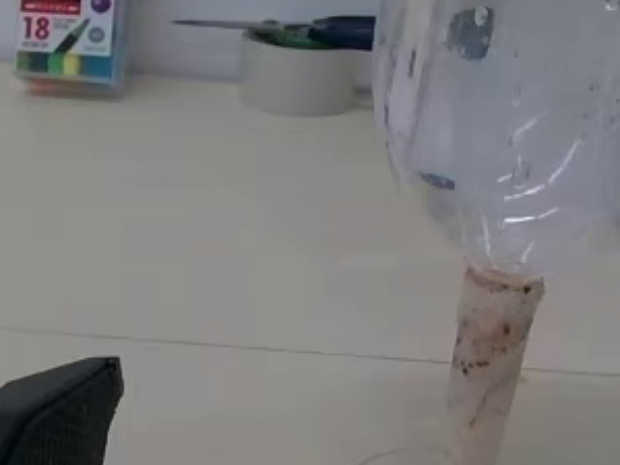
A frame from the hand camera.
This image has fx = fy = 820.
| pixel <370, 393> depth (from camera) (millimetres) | 273 |
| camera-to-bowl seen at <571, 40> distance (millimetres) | 150 |
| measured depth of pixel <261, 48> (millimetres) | 573 |
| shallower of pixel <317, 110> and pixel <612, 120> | pixel <612, 120> |
